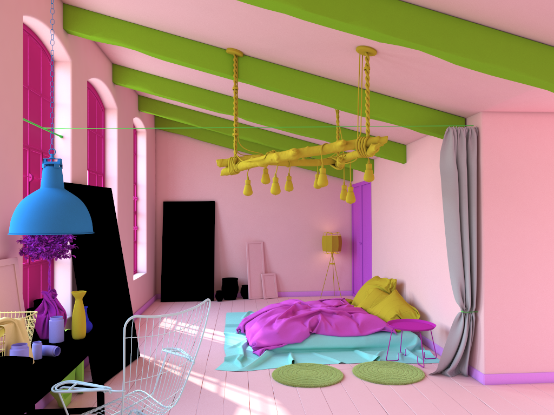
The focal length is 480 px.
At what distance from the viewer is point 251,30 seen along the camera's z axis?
4594 mm

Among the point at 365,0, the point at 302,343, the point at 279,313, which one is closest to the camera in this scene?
the point at 365,0

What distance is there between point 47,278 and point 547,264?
215 inches

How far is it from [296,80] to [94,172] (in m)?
3.39

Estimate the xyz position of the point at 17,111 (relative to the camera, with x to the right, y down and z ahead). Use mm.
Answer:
(-2213, -869, 4085)

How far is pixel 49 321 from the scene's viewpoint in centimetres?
381

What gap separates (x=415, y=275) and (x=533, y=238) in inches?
85.7

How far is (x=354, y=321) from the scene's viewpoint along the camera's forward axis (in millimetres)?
6801

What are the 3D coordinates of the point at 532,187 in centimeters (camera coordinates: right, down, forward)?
(277, -27, 520)

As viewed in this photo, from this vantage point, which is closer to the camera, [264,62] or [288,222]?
[264,62]

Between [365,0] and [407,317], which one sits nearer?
[365,0]

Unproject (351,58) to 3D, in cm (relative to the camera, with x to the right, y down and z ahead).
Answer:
(72, -150, 463)

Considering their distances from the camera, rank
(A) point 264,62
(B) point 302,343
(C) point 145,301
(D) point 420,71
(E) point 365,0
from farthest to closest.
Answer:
(C) point 145,301 > (B) point 302,343 > (A) point 264,62 > (D) point 420,71 > (E) point 365,0

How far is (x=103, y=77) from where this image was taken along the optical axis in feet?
21.9

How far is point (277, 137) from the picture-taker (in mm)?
9176

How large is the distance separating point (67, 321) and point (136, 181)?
16.0 feet

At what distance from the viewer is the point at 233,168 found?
5.20 metres

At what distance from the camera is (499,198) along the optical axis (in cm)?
517

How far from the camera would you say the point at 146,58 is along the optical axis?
21.2 feet

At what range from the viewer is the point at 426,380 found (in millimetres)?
5277

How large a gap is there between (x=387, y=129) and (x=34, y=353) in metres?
5.27

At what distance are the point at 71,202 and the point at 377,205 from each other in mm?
6742

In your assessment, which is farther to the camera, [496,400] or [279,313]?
[279,313]
